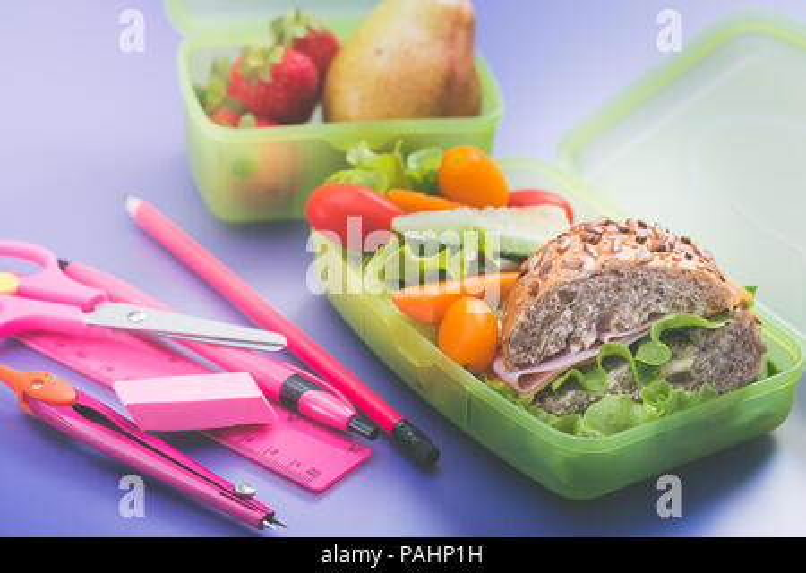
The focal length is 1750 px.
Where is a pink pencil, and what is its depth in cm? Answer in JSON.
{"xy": [283, 326], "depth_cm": 66.2}
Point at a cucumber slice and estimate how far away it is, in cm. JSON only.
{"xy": [488, 228], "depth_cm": 65.7}
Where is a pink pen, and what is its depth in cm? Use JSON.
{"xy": [249, 362], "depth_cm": 63.1}
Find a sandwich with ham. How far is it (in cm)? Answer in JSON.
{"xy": [625, 323], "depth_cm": 60.5}
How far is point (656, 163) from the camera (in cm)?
75.3
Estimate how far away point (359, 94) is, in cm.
75.4
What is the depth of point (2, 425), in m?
0.61
